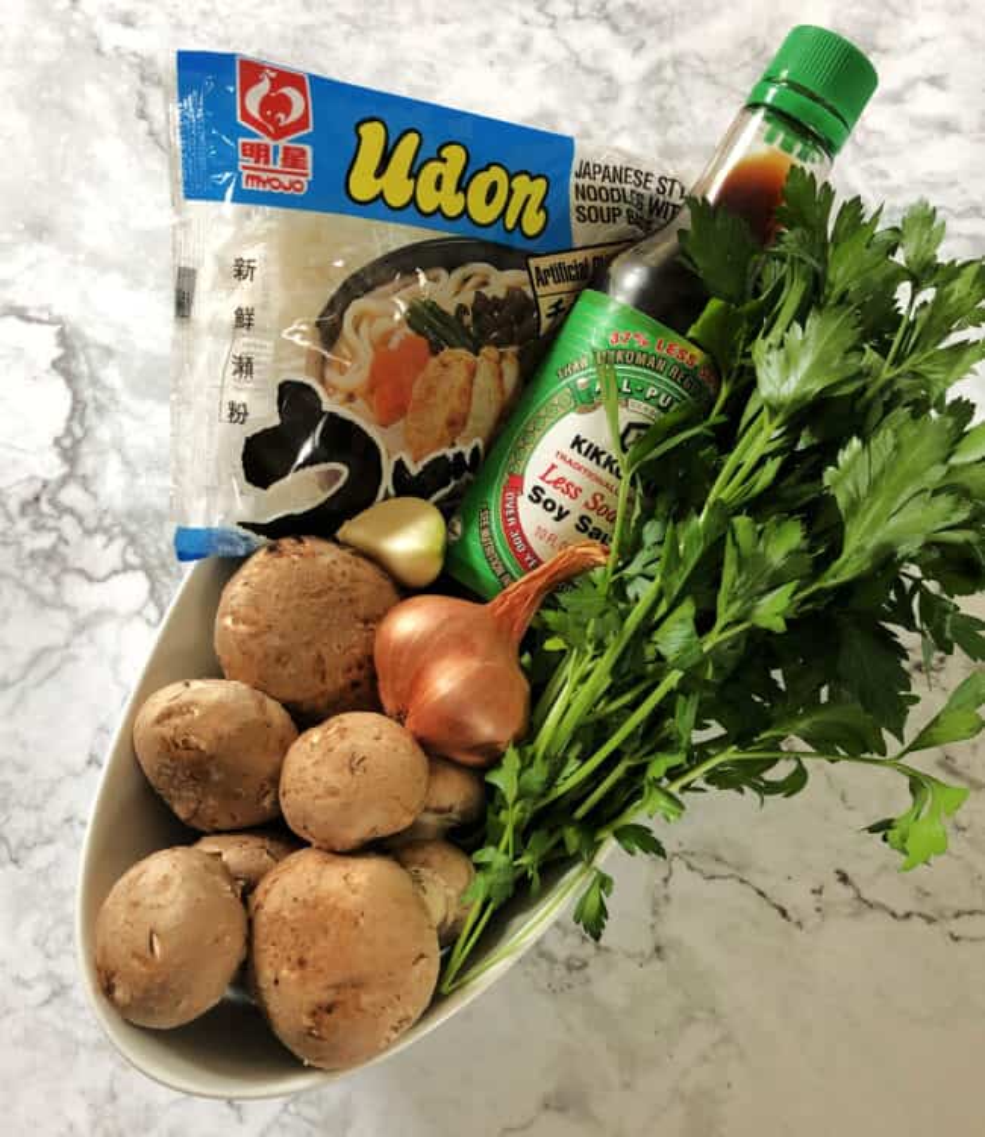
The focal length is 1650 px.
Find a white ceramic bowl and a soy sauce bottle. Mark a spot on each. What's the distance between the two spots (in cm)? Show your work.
White ceramic bowl: pixel (149, 828), depth ≈ 45.8 cm
Soy sauce bottle: pixel (647, 329), depth ≈ 46.4 cm
Offset across the image ≈ 19.6 cm
Depth offset = 46.4 - 45.8 = 0.6 cm
Straight-line distance = sqrt(offset across the image^2 + depth offset^2) = sqrt(19.6^2 + 0.6^2) = 19.6 cm
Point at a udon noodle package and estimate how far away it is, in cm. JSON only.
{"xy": [364, 288], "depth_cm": 47.8}
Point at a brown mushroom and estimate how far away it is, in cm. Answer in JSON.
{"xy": [341, 955], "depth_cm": 41.2}
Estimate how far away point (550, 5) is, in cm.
54.4
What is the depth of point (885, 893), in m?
0.512
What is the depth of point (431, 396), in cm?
48.9
